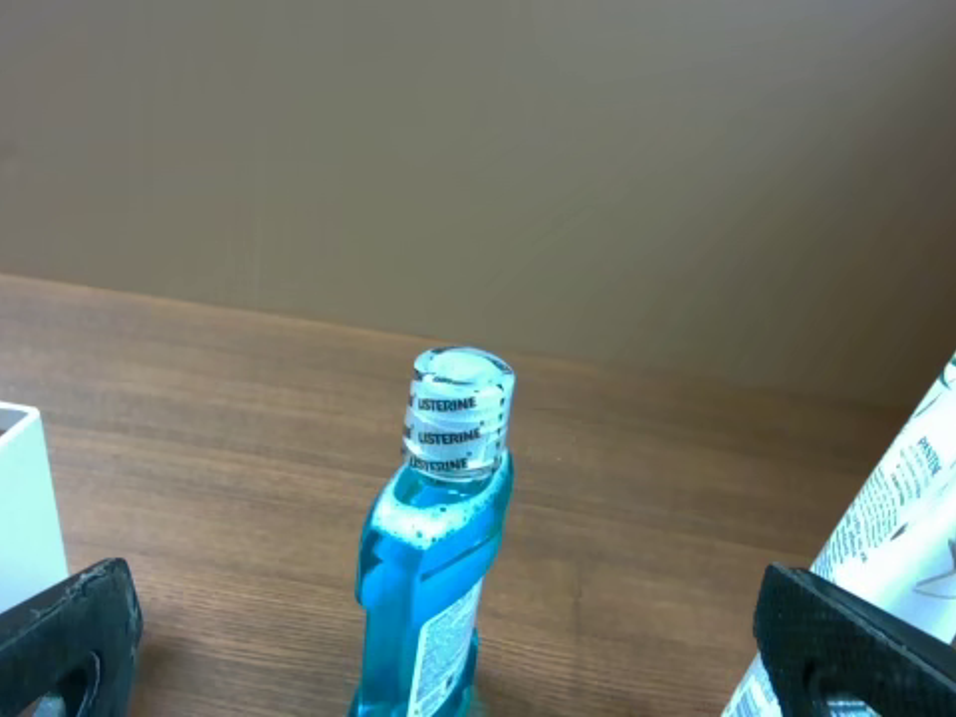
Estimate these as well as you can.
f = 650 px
To line up with the toothpaste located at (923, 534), the gripper must shift right.
Along where the gripper points, the separation between its tips and the toothpaste is 76 mm.
